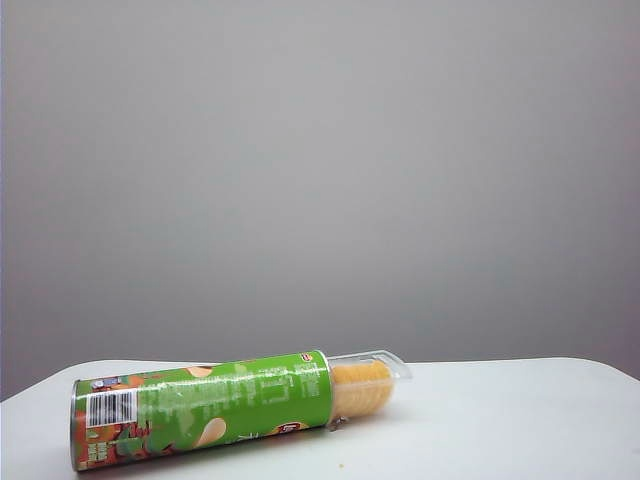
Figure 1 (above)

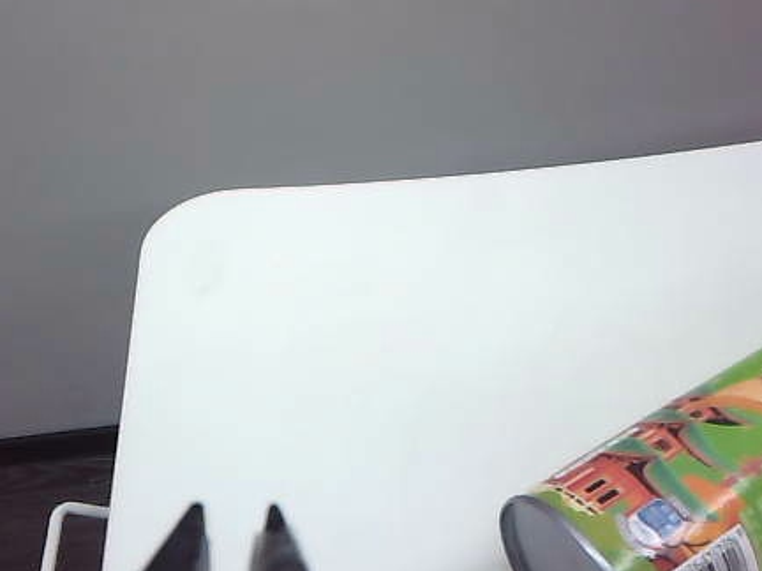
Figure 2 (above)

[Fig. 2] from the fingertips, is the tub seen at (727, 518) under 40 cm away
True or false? True.
